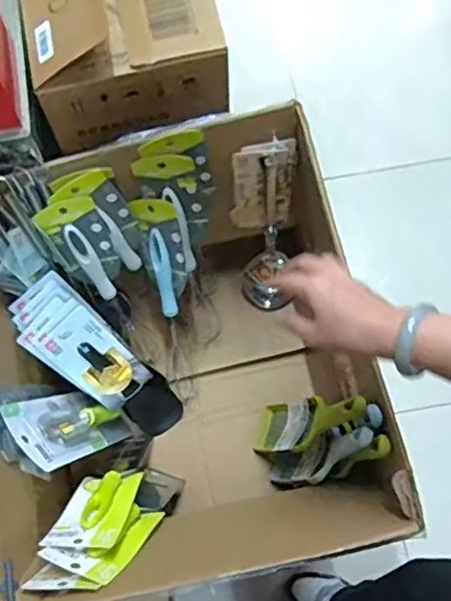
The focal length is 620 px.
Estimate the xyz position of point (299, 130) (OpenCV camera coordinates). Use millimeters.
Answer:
(84, -190, 743)

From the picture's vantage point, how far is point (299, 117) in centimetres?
73.5

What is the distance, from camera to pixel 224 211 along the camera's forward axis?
82.5 centimetres

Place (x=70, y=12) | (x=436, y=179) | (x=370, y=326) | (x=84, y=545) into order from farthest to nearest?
1. (x=436, y=179)
2. (x=70, y=12)
3. (x=84, y=545)
4. (x=370, y=326)

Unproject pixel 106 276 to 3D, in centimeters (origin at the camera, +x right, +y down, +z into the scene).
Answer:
(-15.3, -2.8, 80.5)

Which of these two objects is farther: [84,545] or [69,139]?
[69,139]

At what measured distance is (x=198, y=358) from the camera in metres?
0.909

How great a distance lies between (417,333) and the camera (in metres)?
0.483

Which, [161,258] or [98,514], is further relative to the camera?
[161,258]

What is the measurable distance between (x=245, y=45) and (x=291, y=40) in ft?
0.411

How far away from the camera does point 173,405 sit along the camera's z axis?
87.2 cm

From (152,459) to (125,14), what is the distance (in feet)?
1.801

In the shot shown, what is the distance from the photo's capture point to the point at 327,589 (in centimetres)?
115.8

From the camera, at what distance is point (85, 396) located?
826 millimetres

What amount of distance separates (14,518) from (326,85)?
1.412 metres

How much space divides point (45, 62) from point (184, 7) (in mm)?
163

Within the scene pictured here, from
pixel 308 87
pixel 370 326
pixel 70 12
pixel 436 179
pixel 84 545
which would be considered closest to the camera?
pixel 370 326

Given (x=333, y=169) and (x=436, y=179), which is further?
(x=333, y=169)

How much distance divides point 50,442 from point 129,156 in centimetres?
34.1

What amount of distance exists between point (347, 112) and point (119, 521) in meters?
1.362

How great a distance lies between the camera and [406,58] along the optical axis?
1712 mm

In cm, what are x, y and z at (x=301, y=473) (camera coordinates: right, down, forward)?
(9.6, 21.8, 76.4)

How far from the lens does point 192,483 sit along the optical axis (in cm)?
84.2
